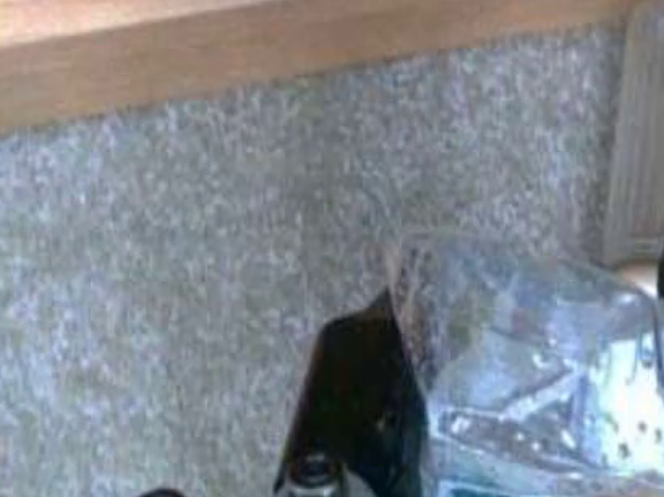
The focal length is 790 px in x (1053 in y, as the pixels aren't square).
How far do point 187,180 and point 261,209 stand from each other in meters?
0.030

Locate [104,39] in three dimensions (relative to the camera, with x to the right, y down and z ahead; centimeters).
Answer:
(-6.5, -4.6, 25.5)

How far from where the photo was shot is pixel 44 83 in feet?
0.991

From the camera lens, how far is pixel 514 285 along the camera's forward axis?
0.118 meters

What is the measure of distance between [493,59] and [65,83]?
158 millimetres

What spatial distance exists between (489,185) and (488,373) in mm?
200

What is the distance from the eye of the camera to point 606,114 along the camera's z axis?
12.03 inches

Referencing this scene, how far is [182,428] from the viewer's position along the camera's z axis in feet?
0.980

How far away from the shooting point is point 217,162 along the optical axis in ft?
1.044

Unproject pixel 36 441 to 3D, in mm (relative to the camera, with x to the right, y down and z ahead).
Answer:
(-104, 53, 304)

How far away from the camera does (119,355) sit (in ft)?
1.007

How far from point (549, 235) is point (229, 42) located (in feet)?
0.424

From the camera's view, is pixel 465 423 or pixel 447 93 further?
pixel 447 93

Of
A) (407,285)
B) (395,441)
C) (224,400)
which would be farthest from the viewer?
(224,400)

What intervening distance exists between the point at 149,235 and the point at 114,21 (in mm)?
78

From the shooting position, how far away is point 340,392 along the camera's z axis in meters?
0.105

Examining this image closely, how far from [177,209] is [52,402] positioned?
6.9 cm

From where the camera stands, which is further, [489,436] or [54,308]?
[54,308]

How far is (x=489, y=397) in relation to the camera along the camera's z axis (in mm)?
110

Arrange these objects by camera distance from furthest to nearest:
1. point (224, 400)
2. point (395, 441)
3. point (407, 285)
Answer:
point (224, 400) → point (407, 285) → point (395, 441)

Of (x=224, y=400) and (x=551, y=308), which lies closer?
(x=551, y=308)

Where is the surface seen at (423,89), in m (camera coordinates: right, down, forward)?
(0.038, -0.047, 0.315)

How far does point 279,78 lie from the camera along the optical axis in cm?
32.0
